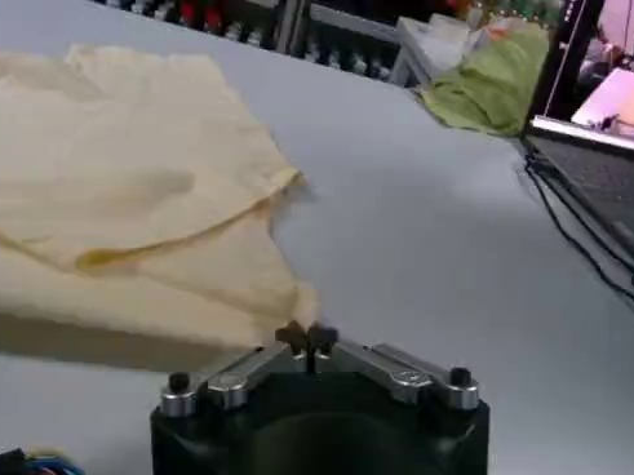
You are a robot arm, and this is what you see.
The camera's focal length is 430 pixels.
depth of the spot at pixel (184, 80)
463 mm
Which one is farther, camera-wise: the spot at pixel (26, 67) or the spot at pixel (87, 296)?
the spot at pixel (26, 67)
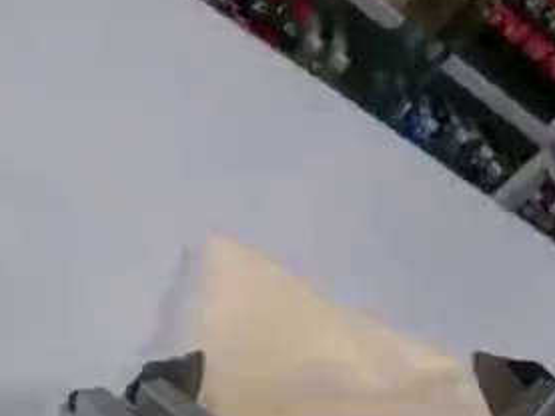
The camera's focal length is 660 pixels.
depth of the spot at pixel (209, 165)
387 mm
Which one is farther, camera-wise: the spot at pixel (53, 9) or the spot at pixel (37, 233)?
the spot at pixel (53, 9)
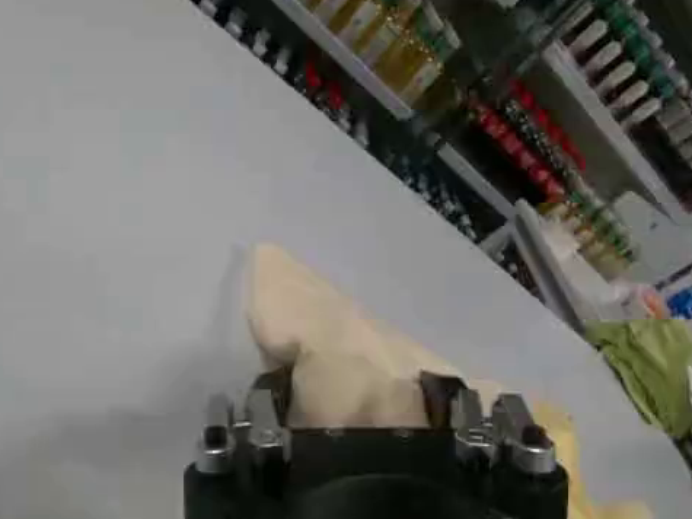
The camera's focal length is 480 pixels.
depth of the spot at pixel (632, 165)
1456 mm
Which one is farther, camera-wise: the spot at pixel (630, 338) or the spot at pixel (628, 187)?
the spot at pixel (628, 187)
